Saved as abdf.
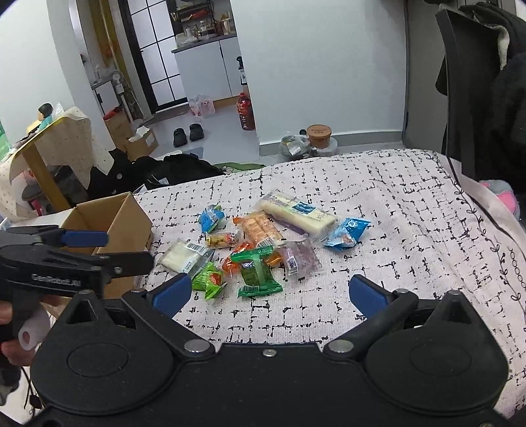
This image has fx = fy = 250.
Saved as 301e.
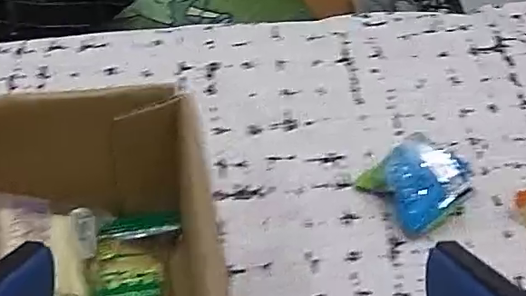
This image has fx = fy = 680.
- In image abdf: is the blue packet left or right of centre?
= right
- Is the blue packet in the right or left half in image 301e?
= right
